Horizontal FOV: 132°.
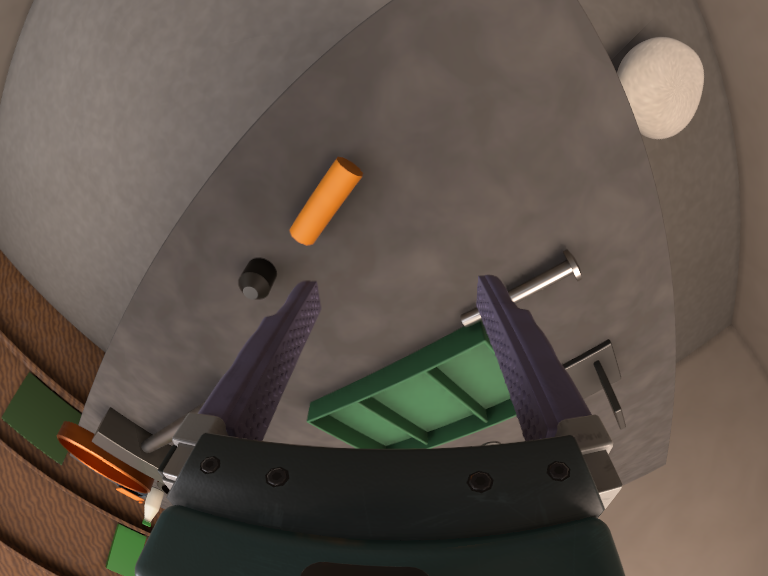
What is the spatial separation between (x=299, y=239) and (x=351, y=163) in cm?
6.0

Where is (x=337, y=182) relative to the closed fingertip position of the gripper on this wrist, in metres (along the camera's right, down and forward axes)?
(-0.034, -0.065, 0.022)

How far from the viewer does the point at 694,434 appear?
122.3 centimetres

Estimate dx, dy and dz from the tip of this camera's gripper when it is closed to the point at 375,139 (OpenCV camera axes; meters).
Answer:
(-0.012, -0.094, 0.024)

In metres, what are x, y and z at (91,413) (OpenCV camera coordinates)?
(-0.644, 0.276, 0.498)

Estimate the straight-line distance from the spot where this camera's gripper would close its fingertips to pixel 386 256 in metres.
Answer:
0.08

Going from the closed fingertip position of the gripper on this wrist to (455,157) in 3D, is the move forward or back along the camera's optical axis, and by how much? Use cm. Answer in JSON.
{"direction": "forward", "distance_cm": 2.9}

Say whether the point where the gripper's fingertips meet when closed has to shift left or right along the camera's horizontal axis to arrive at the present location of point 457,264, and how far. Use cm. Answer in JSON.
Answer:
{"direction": "right", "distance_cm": 4.9}

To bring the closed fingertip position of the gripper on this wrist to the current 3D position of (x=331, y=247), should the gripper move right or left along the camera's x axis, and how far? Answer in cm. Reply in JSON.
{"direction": "left", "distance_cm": 4.5}

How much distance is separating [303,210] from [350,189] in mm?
35

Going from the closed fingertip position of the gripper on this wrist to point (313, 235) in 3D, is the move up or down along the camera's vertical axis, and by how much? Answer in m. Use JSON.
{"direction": "up", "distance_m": 0.037}

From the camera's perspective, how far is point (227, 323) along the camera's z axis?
29.4 centimetres

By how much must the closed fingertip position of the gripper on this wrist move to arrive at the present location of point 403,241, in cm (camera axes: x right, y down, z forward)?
(0.7, -3.6, 6.9)

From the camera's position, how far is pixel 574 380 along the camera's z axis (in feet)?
1.07

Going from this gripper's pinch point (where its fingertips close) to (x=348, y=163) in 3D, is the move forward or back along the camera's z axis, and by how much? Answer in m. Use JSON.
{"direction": "forward", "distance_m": 0.028}

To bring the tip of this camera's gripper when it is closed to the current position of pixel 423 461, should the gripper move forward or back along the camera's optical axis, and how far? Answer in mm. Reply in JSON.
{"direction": "back", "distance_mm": 112}

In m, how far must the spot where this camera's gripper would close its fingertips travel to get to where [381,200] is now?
0.08

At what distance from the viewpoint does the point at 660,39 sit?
511mm

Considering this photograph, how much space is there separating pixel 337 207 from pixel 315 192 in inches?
0.67

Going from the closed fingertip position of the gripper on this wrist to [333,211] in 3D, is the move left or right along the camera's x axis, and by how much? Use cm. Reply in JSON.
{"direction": "left", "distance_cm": 3.9}
